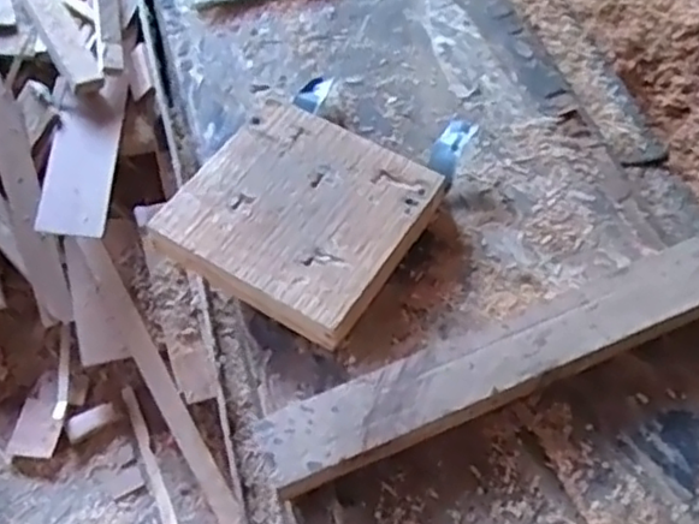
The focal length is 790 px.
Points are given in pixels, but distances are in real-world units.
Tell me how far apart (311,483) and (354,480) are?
4.2 centimetres

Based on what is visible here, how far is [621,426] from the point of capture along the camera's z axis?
0.656m

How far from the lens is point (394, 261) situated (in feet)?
2.386

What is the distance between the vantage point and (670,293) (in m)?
0.679

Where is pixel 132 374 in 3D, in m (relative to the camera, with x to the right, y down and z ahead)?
(-0.397, 0.207, 1.427)

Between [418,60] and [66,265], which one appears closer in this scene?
[418,60]

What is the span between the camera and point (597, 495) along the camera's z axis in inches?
24.60

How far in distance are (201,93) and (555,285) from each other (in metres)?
0.440

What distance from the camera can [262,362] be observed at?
2.274ft

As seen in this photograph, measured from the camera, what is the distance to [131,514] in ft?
4.333

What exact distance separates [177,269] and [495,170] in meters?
0.747

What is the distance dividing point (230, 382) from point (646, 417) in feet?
1.923

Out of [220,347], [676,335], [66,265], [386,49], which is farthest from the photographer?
[66,265]

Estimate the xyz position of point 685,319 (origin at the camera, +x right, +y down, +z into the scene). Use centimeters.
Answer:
(28.6, 4.9, 69.4)

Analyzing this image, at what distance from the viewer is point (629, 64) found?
45.65 inches

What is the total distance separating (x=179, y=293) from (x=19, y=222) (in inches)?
12.89

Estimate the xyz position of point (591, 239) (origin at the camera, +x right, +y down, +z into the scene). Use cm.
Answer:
(22.7, -2.1, 76.1)

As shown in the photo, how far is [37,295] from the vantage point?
4.612 feet

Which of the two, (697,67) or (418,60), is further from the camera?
(697,67)

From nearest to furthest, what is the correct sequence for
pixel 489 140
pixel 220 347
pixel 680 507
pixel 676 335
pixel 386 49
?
pixel 680 507
pixel 676 335
pixel 489 140
pixel 386 49
pixel 220 347

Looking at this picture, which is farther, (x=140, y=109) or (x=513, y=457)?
(x=140, y=109)

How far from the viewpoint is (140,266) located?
140.6 centimetres

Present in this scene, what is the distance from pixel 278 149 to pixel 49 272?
0.811 meters
